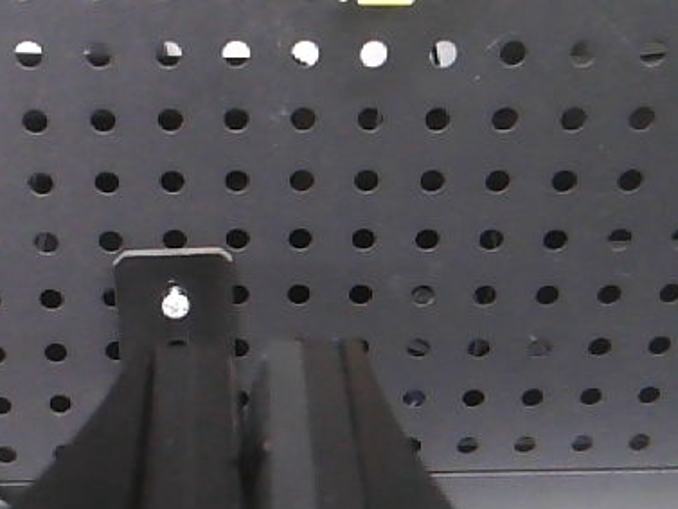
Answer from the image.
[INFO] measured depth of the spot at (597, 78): 21 centimeters
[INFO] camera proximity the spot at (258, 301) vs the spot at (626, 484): The spot at (258, 301)
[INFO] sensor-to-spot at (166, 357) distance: 10 centimeters
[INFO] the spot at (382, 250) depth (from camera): 22 centimeters
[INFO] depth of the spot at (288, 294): 23 centimeters
